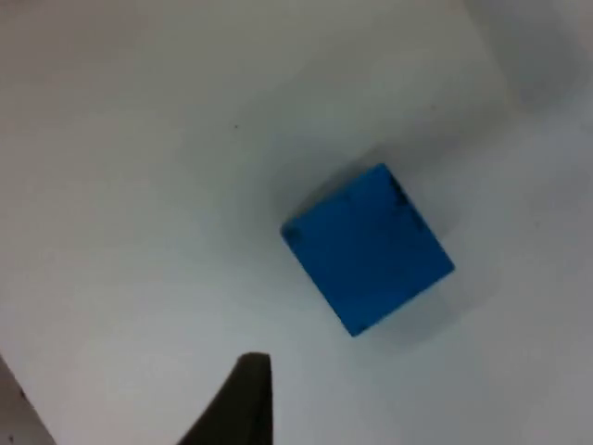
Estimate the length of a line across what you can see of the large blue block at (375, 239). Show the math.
True span ≈ 4.9 cm
Endpoints: (313, 282), (417, 211)
Apparent span = √((417 - 313)² + (282 - 211)²) = 126 px
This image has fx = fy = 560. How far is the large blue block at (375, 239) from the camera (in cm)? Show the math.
Depth = focal length · true span / apparent span = 560 · 4.9 / 126 = 21.8 cm
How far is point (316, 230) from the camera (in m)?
0.22
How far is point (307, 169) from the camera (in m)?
0.26
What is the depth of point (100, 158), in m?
0.26
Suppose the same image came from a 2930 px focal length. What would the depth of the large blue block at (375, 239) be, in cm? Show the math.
Depth = focal length · true span / apparent span = 2930 · 4.9 / 126 = 113.9 cm
